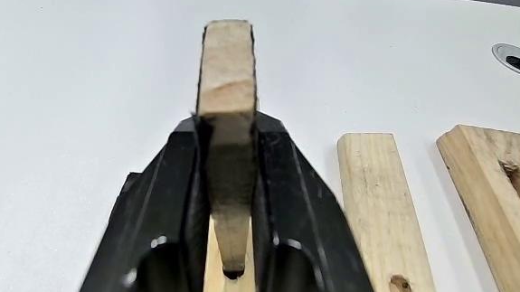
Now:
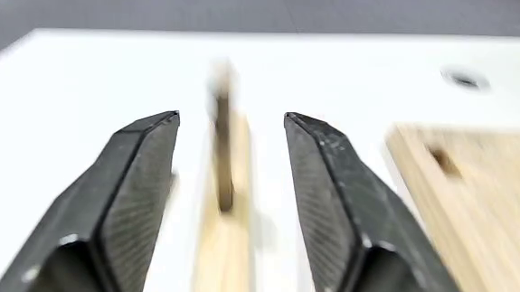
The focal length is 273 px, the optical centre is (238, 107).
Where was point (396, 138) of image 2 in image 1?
[458, 146]
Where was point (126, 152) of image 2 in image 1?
on the gripper
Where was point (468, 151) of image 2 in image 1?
out of view
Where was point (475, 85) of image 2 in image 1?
out of view
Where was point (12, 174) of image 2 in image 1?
out of view
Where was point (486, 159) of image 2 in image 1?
out of view
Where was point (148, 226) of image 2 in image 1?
on the gripper
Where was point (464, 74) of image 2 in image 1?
[518, 55]
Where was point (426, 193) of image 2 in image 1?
[501, 233]
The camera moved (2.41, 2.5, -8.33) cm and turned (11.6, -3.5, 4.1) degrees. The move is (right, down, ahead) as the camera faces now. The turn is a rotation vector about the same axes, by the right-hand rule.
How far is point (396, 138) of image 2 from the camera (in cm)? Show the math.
Same point in image 1: (458, 146)
Lens distortion: small
Without the rotation = (458, 146) rotated by (-11.6, 3.5, -4.1) degrees = (503, 190)
Shift in x = 503 - 396 = 107 px
Pixels from centre = 503 - 238 = 265 px
Depth = (focal length * move right - pixels from centre * move ahead) / shift = (273 * 2.41 - 265 * (-8.33)) / 107 = (657.93 - (-2207.45)) / 107 = 2865.38 / 107 = 26.8 cm
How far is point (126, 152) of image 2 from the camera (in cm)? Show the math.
Same point in image 1: it moves with the camera, so can't triangulate
Estimated depth ≈ 6.8 cm
